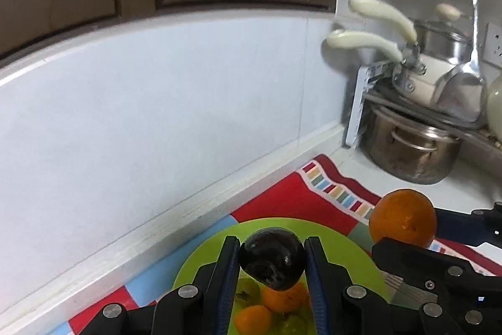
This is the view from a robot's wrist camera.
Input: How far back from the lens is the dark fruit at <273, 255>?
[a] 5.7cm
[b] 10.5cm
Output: [b] 10.5cm
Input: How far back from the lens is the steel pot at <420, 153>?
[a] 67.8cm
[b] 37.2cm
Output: [b] 37.2cm
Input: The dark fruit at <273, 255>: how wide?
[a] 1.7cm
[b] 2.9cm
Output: [b] 2.9cm
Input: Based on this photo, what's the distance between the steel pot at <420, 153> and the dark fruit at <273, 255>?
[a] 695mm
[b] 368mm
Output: [b] 368mm
